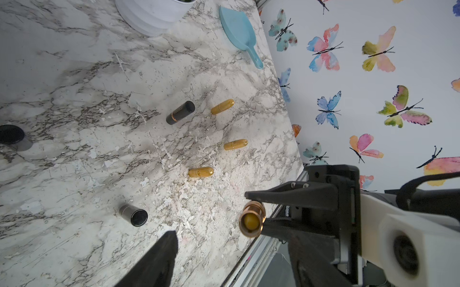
I need to know whether the small copper tube at (251, 219) is less than 81 mm from the hand's fingertips. Answer: Yes.
